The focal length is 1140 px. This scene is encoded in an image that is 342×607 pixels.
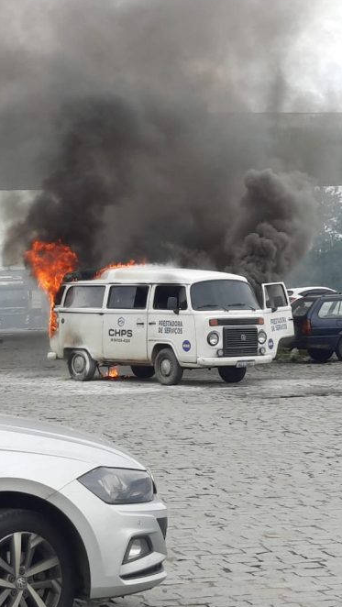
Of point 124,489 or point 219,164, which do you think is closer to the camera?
point 124,489

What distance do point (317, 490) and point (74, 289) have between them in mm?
13846

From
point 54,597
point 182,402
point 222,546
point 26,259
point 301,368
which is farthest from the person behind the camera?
point 26,259

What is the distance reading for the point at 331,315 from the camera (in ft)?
84.9

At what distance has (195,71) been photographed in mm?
39384

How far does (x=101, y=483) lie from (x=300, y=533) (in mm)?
2889

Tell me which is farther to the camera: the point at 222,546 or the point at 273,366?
the point at 273,366

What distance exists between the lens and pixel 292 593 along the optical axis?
601 centimetres

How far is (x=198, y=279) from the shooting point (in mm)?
21003

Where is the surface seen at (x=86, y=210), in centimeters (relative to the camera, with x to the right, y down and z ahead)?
(-293, -323, 3964)

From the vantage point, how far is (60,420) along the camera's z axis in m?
15.0

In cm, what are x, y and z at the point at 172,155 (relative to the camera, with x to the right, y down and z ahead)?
(7, -533, 4109)

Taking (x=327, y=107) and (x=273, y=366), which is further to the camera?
(x=327, y=107)

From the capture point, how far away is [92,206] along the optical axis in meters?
39.8

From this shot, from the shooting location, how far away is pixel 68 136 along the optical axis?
3986 centimetres

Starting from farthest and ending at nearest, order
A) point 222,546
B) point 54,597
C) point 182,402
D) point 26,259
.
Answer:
point 26,259 → point 182,402 → point 222,546 → point 54,597

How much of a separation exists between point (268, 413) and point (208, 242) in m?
25.4

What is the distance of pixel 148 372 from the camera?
76.3 feet

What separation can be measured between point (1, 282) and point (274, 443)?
60.8m

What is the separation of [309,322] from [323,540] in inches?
730

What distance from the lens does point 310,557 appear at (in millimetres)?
6876

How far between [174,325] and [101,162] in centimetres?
2040

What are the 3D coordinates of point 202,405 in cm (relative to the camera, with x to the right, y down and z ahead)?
(47, 154, 1724)
